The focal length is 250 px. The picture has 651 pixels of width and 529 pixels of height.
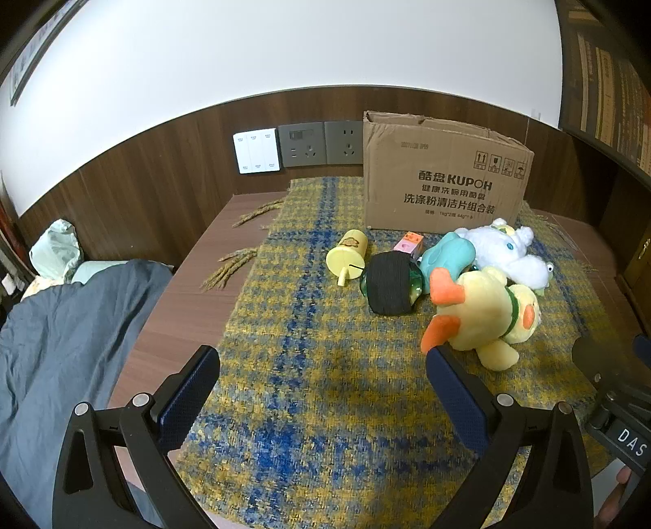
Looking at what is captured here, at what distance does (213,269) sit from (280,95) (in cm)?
32.0

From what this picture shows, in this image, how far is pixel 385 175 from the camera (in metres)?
0.28

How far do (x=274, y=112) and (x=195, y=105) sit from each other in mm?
203

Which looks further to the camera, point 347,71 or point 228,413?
point 347,71

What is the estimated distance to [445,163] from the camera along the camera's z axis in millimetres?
254

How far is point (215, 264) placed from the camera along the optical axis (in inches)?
13.30

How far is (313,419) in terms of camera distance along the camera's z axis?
0.560ft

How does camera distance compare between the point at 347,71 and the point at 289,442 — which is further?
the point at 347,71

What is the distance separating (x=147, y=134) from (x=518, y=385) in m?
0.76

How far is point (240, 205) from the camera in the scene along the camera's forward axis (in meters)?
0.47

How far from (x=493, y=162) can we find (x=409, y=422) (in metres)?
0.30

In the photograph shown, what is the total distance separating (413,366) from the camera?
196mm

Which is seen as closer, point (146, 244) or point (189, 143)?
point (189, 143)

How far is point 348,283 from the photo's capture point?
0.896 ft

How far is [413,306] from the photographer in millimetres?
243

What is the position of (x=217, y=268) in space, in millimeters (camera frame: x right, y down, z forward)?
(-147, -10, 329)

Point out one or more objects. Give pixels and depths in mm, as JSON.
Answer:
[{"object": "small pink cube", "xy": [407, 244], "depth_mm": 260}, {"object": "yellow plastic cup", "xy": [346, 254], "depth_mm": 260}]

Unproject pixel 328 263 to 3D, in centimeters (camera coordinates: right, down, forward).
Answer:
(0.7, -1.3, 27.6)
